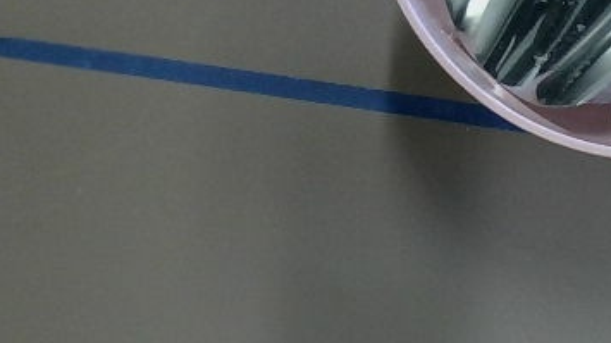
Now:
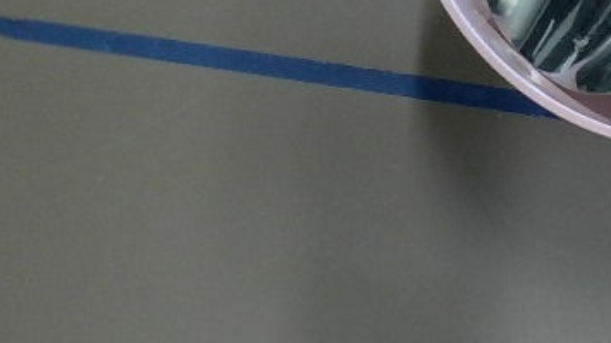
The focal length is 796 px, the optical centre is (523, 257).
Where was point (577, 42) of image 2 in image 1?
[537, 58]
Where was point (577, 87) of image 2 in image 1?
[538, 100]
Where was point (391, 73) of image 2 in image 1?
[363, 88]
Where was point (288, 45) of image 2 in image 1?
[264, 62]
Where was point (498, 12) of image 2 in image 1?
[462, 29]
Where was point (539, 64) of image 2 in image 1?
[502, 78]
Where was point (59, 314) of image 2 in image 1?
[38, 322]
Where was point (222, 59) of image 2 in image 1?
[201, 75]
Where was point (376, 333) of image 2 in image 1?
[348, 338]
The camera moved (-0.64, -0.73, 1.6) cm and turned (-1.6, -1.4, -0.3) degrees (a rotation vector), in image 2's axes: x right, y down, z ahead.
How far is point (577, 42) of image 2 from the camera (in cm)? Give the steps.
Same point in image 1: (537, 58)
Lens distortion: small
Without the rotation = (537, 58) rotated by (1.6, 1.4, 0.3) degrees = (558, 34)
Parallax in x = 558 - 577 = -19 px
Pixels from centre = 558 - 523 = 35 px
Depth = (focal length * move right - pixels from centre * move ahead) / parallax = (796 * (-0.64) - 35 * 1.6) / (-19) = (-509.44 - 56) / (-19) = -565.44 / (-19) = 29.8 cm
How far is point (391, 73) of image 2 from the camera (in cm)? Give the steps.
Same point in image 1: (363, 88)
Lens distortion: small
Without the rotation = (363, 88) rotated by (1.6, 1.4, 0.3) degrees = (383, 65)
Parallax in x = 383 - 391 = -8 px, too small to triangulate
Depth by eye ~ 35.5 cm
